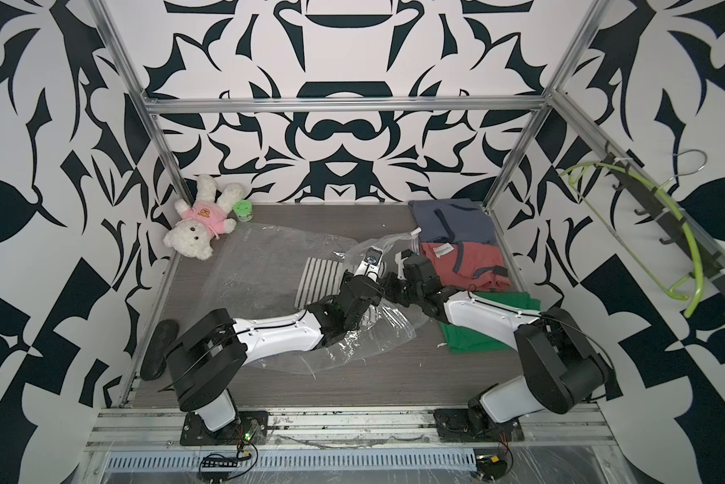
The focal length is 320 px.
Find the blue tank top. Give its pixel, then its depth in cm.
(448, 220), 114.9 cm
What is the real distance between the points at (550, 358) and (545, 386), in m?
0.04
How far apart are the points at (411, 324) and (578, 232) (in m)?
0.53
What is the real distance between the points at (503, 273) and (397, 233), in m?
0.37
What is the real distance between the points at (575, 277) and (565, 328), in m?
0.49
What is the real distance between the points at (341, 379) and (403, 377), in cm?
16.6
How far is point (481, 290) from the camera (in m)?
0.97
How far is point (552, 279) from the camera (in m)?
0.94
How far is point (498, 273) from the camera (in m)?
1.00
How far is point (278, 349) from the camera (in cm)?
52.7
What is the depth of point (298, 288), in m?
0.98
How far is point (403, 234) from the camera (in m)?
0.96
